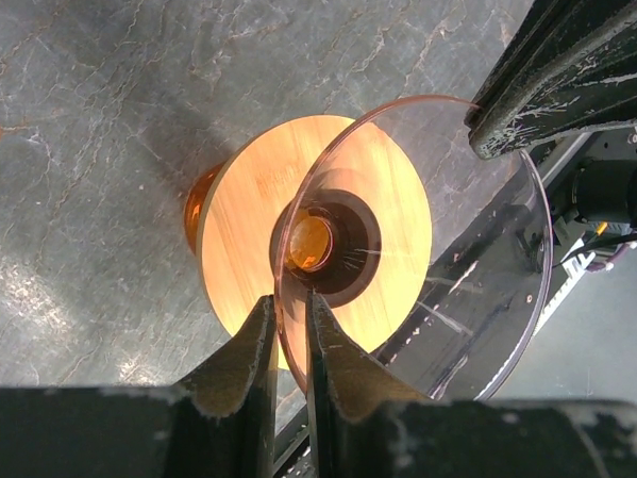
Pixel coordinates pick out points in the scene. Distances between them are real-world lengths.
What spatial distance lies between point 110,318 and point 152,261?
0.048 metres

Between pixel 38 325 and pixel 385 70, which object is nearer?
pixel 38 325

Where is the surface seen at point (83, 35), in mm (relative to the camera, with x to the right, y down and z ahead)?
(-146, -127, 279)

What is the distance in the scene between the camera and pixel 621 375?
586 mm

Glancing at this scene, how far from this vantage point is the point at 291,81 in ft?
1.132

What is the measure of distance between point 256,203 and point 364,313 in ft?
0.247

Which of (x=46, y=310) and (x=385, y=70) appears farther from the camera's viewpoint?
(x=385, y=70)

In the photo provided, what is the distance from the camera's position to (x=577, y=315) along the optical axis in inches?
20.95

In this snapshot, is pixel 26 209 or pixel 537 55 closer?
pixel 537 55

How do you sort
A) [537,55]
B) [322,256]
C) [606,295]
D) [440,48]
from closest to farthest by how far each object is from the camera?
1. [537,55]
2. [322,256]
3. [440,48]
4. [606,295]

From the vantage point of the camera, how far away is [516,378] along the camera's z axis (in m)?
0.496

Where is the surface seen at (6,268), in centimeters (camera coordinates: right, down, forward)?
(-19.3, 1.8, 27.4)

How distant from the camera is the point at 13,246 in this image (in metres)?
0.274

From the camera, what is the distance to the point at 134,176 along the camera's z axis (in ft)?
0.991

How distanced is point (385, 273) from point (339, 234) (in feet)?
0.097

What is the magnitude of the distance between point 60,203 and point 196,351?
13.9 centimetres

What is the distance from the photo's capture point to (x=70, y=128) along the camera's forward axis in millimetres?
282

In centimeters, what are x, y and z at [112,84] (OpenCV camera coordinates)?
(-13.3, -9.9, 28.9)

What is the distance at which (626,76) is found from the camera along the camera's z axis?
4.81 inches

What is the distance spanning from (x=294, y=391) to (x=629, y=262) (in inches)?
17.53

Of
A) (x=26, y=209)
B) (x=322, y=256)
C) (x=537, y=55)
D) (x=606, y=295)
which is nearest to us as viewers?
(x=537, y=55)

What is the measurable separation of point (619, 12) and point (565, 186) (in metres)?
0.426

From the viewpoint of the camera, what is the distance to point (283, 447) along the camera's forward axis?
38.3 centimetres
